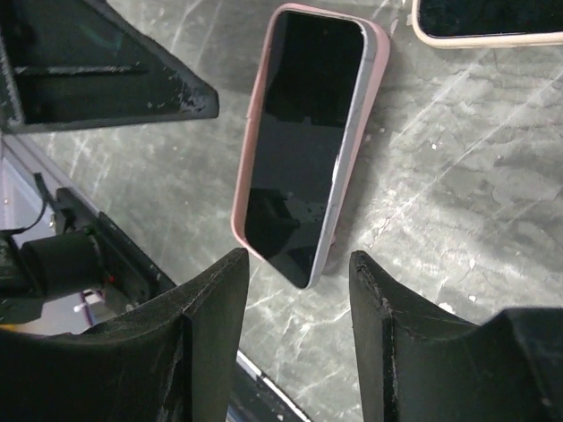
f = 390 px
Query: At what distance from the camera does the point at (506,230) appear, in centimeters?
Result: Roughly 16.5 cm.
Query: Tell me how far into the scene the point at (205,251) sits, measured from the camera. Answer in centimeters.
Result: Roughly 31.8 cm.
Query: What distance is the point at (556,101) from the camera at, in centimeters?
Result: Roughly 14.4 cm.
Query: Measure the point at (100,169) to the point at (367,251), straight line. Answer in centimeters.
Result: Roughly 31.2 cm.
